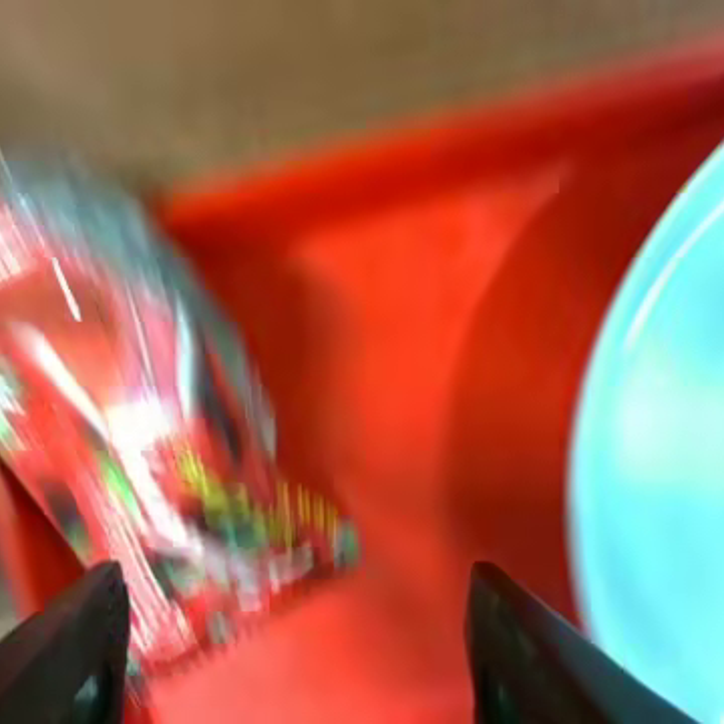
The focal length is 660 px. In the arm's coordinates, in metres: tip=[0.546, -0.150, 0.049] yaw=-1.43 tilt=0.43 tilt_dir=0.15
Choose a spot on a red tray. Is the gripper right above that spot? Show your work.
Red tray: at (411, 260)
Where the gripper would land: (297, 531)
Gap right in the image ≈ 0.025 m
Gap up in the image ≈ 0.056 m
Image right, in the arm's axes = (cos(yaw), sin(yaw)) = (cos(-1.43), sin(-1.43)) = (0.140, -0.990)
Image up, in the arm's axes = (-sin(yaw), cos(yaw)) = (0.990, 0.140)
Move = gap right × image right + gap up × image up = 0.025 × (0.140, -0.990) + 0.056 × (0.990, 0.140) = (0.059, -0.017) m
New position = tip + move = (0.546, -0.150) + (0.059, -0.017) = (0.605, -0.167) m
Distance to move = √(0.059² + (-0.017)²) = 0.061 m
Lined up (within 0.02 m)? 0.061 ≥ 0.02, so no
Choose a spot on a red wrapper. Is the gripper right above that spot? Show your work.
Red wrapper: at (23, 272)
Where the gripper would land: (297, 531)
Gap right in the image ≈ -0.047 m
Gap up in the image ≈ 0.048 m
Image right, in the arm's axes = (cos(yaw), sin(yaw)) = (cos(-1.43), sin(-1.43)) = (0.140, -0.990)
Image up, in the arm's axes = (-sin(yaw), cos(yaw)) = (0.990, 0.140)
Move = gap right × image right + gap up × image up = -0.047 × (0.140, -0.990) + 0.048 × (0.990, 0.140) = (0.041, 0.053) m
New position = tip + move = (0.546, -0.150) + (0.041, 0.053) = (0.587, -0.097) m
Distance to move = √(0.041² + 0.053²) = 0.067 m
Lined up (within 0.02 m)? 0.067 ≥ 0.02, so no
